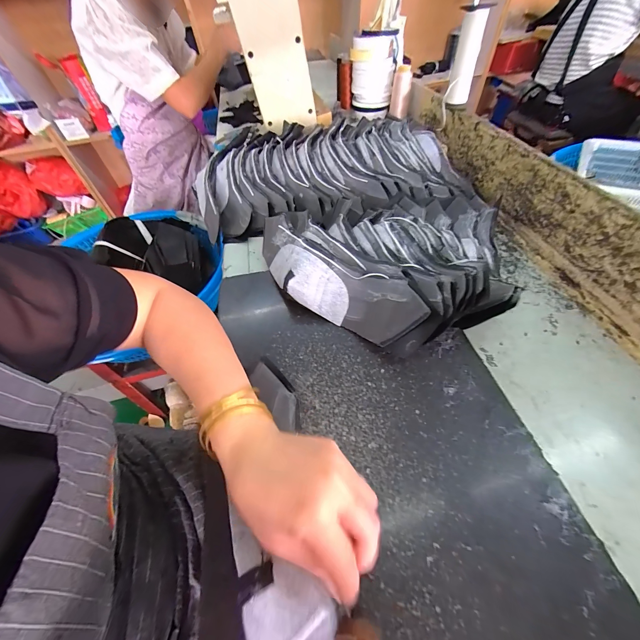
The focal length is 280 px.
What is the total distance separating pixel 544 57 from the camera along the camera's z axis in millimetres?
1226

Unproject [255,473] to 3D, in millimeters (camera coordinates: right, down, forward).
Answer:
(-44, 105, 187)

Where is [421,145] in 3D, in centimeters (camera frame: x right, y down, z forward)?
(22.2, -38.2, 60.3)

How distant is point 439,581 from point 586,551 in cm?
11.3

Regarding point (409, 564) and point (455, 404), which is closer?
point (409, 564)

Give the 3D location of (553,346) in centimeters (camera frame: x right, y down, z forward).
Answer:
(29.6, 3.4, 35.0)

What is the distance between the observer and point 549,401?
0.31 metres

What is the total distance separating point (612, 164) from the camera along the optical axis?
1022 mm

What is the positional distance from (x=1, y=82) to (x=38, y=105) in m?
0.17

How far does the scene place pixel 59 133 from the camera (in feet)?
4.66

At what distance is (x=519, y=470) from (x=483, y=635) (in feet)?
0.38

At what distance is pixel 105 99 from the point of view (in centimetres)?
84.2

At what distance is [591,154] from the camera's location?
102.4cm

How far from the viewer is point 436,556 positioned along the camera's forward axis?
0.681ft

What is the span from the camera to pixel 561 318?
37.7 centimetres

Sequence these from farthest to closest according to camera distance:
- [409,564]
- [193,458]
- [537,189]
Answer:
1. [537,189]
2. [193,458]
3. [409,564]

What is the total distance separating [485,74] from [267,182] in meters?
2.03

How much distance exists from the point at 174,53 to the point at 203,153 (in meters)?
0.30

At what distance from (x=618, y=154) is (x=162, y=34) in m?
1.62

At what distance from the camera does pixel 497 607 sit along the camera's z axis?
19.0cm

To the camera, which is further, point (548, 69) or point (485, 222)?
point (548, 69)

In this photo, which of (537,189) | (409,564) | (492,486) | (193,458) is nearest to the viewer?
(409,564)
